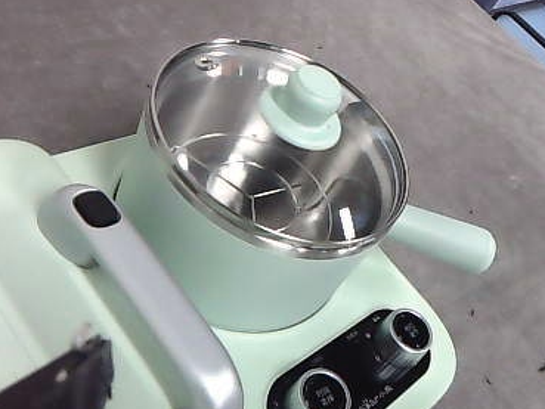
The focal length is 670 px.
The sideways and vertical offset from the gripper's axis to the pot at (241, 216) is 0.048 metres left and 0.056 metres down.
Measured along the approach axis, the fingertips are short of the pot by 0.203 metres.
